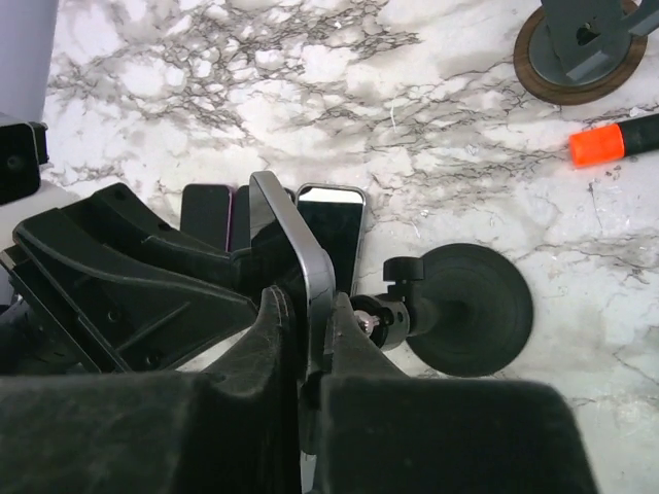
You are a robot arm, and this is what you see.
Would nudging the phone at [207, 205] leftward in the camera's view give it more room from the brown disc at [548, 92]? Yes.
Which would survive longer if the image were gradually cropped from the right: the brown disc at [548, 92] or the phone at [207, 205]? The phone.
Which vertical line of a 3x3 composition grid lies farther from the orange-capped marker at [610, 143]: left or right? Left.
